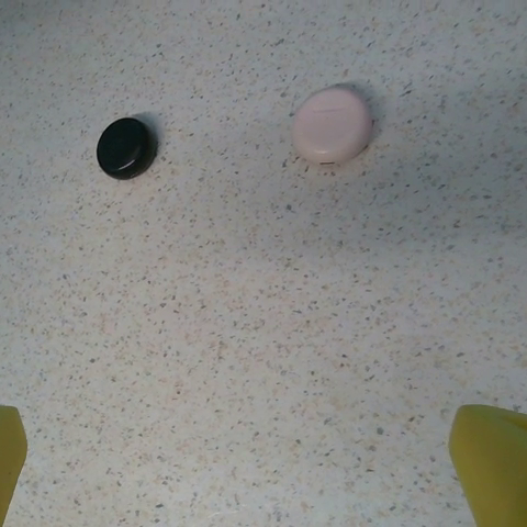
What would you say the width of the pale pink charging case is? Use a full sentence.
The pale pink charging case is roughly 48 mm across.
